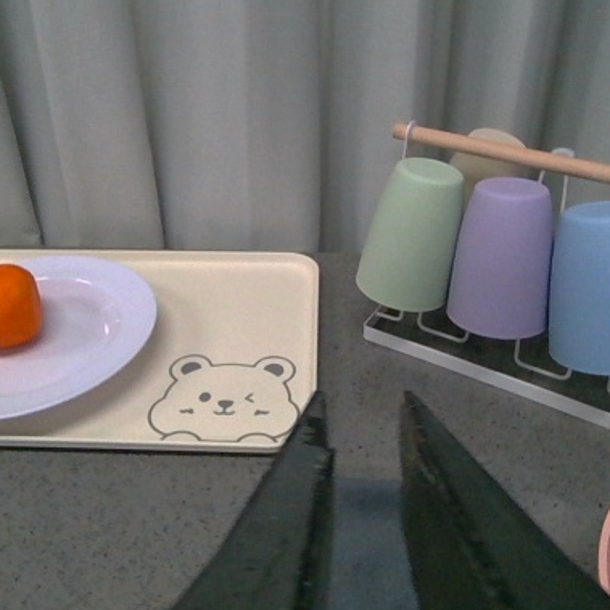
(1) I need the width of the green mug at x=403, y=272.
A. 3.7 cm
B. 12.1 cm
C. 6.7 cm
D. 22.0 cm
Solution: C.
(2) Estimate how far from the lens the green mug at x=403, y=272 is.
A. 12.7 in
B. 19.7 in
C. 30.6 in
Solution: B.
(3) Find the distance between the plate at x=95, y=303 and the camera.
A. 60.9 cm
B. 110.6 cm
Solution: A.
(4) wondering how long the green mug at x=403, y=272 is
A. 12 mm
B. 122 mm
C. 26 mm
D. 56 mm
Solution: B.
